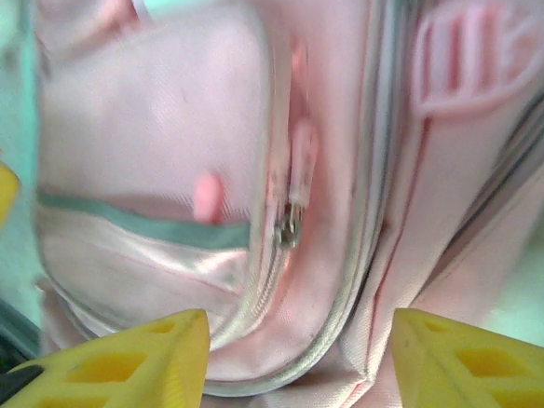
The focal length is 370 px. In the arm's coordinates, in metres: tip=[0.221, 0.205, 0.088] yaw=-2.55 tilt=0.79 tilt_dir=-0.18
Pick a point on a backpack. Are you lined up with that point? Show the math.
Backpack: at (299, 151)
Going straight down, the gripper lands at: (377, 292)
Offset right in the picture ≈ -0.022 m
Offset up in the picture ≈ 0.051 m
Picture right, in the arm's axes = (cos(yaw), sin(yaw)) = (cos(-2.55), sin(-2.55)) = (-0.830, -0.558)
Picture up, in the arm's axes = (-sin(yaw), cos(yaw)) = (0.558, -0.830)
Move = offset right × picture right + offset up × picture up = -0.022 × (-0.830, -0.558) + 0.051 × (0.558, -0.830) = (0.047, -0.030) m
New position = tip + move = (0.221, 0.205) + (0.047, -0.030) = (0.268, 0.175) m
Length of the move = √(0.047² + (-0.030)²) = 0.056 m
Lined up (within 0.02 m)? 0.056 ≥ 0.02, so no
